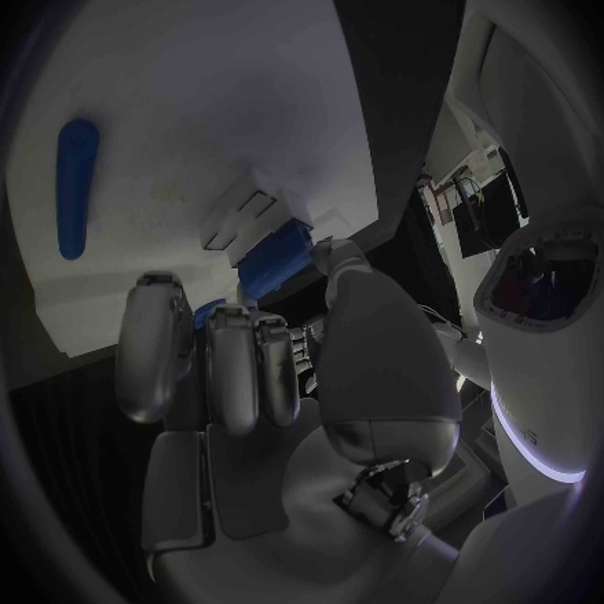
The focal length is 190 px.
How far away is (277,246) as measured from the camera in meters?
0.125

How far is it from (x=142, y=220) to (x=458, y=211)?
1672 mm

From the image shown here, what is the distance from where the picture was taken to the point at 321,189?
5.74 inches

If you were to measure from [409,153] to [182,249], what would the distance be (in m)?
0.220

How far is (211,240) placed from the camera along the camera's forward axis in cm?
11.4

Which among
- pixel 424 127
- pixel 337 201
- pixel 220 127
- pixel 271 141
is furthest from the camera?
pixel 337 201

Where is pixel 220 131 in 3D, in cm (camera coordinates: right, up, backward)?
(-3.6, 6.0, -6.3)

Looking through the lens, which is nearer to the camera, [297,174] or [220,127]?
[220,127]

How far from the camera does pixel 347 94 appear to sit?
0.229 ft

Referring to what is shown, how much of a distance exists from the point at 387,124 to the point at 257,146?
0.093 meters

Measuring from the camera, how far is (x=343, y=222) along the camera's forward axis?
23.9cm

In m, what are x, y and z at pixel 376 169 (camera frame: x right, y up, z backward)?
(0.072, 0.101, -0.151)

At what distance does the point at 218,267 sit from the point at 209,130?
0.139 meters

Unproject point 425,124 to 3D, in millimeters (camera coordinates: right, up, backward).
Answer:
(107, 121, -109)

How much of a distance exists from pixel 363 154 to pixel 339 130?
0.042m

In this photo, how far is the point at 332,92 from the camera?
0.067 m

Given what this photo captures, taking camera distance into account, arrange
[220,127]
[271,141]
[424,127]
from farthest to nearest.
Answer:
[424,127] > [271,141] > [220,127]

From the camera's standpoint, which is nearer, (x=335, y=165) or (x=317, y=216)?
(x=335, y=165)

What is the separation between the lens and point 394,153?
0.136 m

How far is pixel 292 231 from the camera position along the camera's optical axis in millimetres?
123

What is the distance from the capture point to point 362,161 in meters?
0.131

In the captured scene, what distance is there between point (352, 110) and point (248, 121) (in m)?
0.060

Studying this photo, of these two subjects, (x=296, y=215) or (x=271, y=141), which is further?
(x=296, y=215)
